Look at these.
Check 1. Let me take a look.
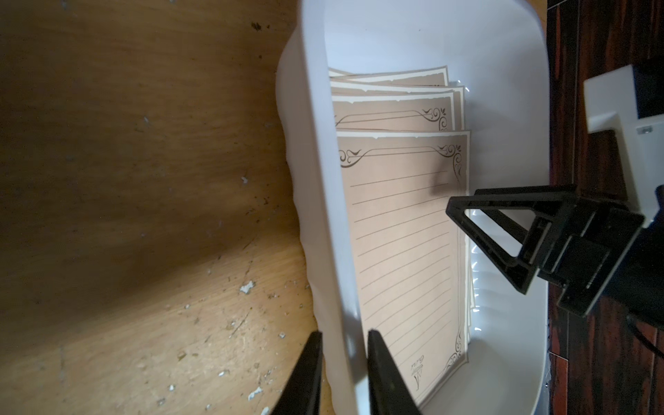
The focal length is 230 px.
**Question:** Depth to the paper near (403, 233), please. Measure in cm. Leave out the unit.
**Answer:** 19.1

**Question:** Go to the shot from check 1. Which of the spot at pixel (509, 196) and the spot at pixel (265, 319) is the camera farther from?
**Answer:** spot at pixel (509, 196)

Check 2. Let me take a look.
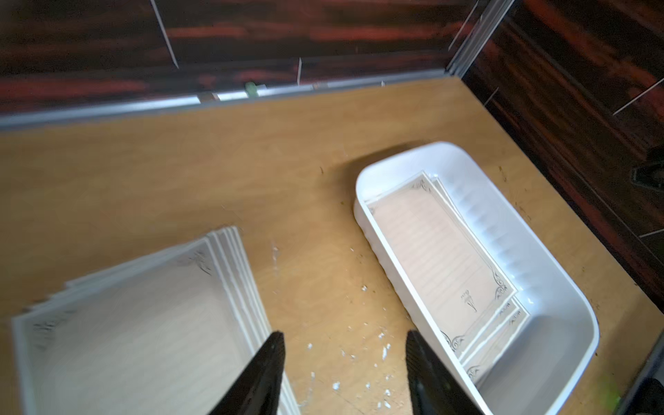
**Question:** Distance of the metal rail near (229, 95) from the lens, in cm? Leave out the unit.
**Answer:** 43.6

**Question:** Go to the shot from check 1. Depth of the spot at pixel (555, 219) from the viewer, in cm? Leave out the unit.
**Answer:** 14.9

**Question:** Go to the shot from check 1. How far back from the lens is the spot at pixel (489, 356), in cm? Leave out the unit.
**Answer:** 27.0

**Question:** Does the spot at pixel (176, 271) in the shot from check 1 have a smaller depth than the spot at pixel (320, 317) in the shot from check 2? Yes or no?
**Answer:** Yes.

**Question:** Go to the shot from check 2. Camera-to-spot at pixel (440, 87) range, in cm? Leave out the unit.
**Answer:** 63.0

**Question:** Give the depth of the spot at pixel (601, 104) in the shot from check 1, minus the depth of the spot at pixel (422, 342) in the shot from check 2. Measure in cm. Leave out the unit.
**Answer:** 5.3

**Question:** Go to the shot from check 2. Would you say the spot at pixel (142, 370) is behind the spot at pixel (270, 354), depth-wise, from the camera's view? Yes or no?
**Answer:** Yes.

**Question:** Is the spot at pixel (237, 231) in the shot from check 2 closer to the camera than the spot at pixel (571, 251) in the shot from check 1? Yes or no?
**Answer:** No.

